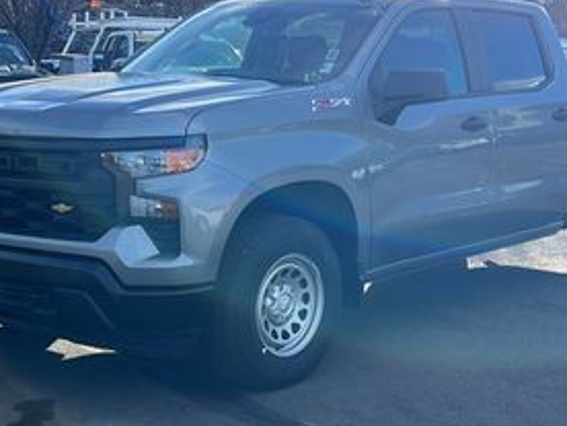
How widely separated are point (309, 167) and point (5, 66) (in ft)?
31.1

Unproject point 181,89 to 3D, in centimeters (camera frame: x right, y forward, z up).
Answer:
(-50, 553, 61)

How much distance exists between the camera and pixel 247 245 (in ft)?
17.1

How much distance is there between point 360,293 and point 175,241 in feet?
4.64

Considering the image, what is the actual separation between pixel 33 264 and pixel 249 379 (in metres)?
1.15

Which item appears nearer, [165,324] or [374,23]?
[165,324]

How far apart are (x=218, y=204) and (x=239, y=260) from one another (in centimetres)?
31

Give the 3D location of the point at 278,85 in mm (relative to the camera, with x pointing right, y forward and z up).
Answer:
(-25, 5705, 657)

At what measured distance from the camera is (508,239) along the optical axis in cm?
714

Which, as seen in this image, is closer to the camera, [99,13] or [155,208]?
[155,208]

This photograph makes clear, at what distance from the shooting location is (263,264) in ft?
17.2

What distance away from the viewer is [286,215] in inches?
215

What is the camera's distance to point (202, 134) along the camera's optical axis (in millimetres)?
5038

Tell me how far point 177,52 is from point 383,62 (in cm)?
132

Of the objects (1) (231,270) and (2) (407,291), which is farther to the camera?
(2) (407,291)

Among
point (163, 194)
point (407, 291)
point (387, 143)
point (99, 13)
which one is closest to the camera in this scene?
point (163, 194)

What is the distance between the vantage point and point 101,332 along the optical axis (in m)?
4.97

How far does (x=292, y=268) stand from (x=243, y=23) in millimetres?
1782

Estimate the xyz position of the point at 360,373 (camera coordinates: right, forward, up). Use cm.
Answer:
(41, 582, -85)

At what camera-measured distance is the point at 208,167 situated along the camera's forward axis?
5.02m

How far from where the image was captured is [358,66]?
232 inches

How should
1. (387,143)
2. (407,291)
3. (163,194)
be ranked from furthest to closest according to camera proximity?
(407,291) > (387,143) > (163,194)

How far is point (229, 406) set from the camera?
17.2 feet
